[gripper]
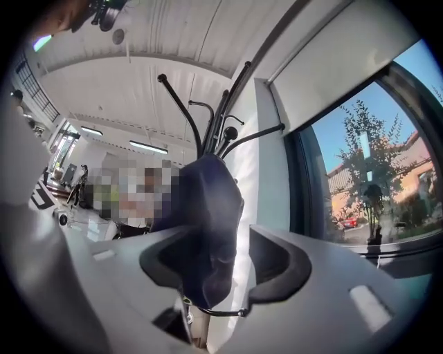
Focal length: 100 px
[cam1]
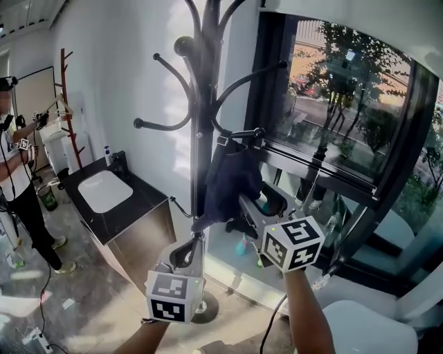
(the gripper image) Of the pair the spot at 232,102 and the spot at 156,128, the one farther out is the spot at 156,128.
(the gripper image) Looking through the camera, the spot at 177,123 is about 1.98 m away.
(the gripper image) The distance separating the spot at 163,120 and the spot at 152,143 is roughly 1.03 m.
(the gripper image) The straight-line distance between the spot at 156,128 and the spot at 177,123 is 0.66 m.
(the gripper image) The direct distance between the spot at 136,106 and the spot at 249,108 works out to 2.30 m.
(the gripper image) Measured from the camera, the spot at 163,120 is 1.90 m away.
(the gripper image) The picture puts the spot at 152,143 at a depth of 2.57 m.
